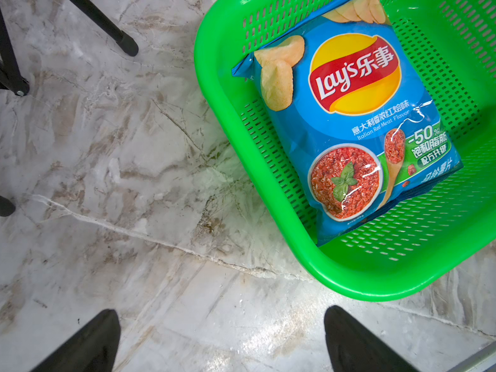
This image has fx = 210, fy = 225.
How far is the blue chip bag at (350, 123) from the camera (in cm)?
19.3
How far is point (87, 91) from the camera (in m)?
0.268
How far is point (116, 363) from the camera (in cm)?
22.2
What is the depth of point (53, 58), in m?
0.274
